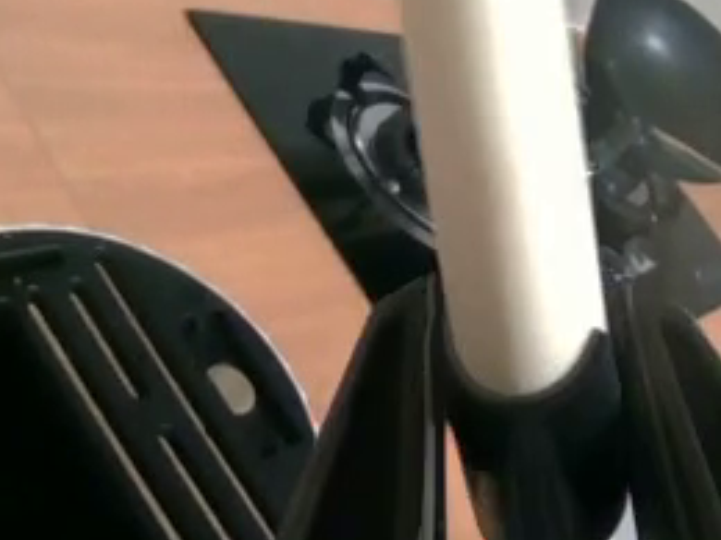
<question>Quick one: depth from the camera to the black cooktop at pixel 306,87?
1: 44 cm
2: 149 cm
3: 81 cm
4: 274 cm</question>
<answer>3</answer>
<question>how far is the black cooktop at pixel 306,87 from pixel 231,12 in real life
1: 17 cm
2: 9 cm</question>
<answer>2</answer>
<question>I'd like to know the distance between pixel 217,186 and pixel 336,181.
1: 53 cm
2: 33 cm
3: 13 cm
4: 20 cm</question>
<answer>3</answer>
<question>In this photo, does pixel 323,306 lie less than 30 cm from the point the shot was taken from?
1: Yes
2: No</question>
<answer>2</answer>
